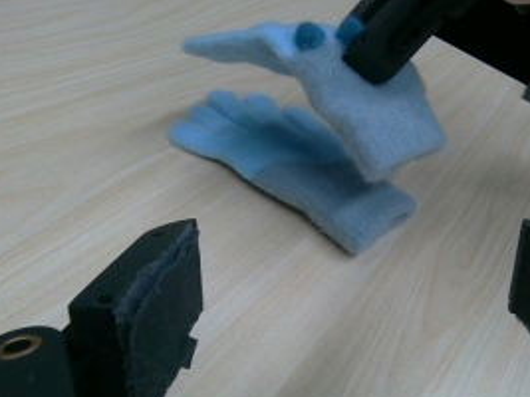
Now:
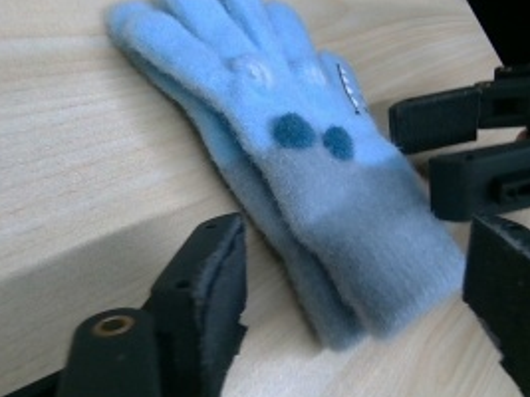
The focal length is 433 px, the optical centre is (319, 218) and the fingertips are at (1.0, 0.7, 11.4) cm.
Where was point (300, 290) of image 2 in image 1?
[321, 224]
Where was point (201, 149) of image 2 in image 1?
[238, 179]
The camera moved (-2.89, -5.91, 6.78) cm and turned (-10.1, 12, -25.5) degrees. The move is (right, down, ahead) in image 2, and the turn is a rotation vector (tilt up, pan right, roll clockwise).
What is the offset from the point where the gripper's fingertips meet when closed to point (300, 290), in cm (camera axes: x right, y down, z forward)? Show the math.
Match in image 1: (321, 224)
Lens distortion: small
Without the rotation = (321, 224) rotated by (10.1, -12, 25.5) degrees = (246, 128)
Shift in y = 128 − 290 = -162 px
Pixels from centre = 128 − 218 = -90 px
Depth = (focal length × move down − pixels from centre × move ahead) / shift = (433 × (-5.91) − (-90) × 6.78) / (-162) = (-2559.03 − (-610.2)) / (-162) = -1948.83 / (-162) = 12.0 cm
Right of the camera = (x − centre x) × depth / focal length = (300 − 319) × 12.0 / 433 = -0.5 cm
Down from the camera = (y − centre y) × depth / focal length = (290 − 218) × 12.0 / 433 = 2.0 cm
Offset = (right, down, depth) − fingertips = (-0.5, 2.0, 12.0) − (1.0, 0.7, 11.4) = (-1.5, 1.3, 0.6) cm
Would closing now pinch that exact spot? maybe
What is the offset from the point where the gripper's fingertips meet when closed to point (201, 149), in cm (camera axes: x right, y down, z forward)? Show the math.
Match in image 1: (238, 179)
Lens distortion: small
Without the rotation = (238, 179) rotated by (10.1, -12, 25.5) degrees = (182, 41)
Shift in y = 41 − 149 = -108 px
Pixels from centre = 41 − 218 = -177 px
Depth = (focal length × move down − pixels from centre × move ahead) / shift = (433 × (-5.91) − (-177) × 6.78) / (-108) = (-2559.03 − (-1200.06)) / (-108) = -1358.97 / (-108) = 12.6 cm
Right of the camera = (x − centre x) × depth / focal length = (201 − 319) × 12.6 / 433 = -3.4 cm
Down from the camera = (y − centre y) × depth / focal length = (149 − 218) × 12.6 / 433 = -2.0 cm
Offset = (right, down, depth) − fingertips = (-3.4, -2.0, 12.6) − (1.0, 0.7, 11.4) = (-4.4, -2.7, 1.2) cm
Would closing now pinch that exact spot? no
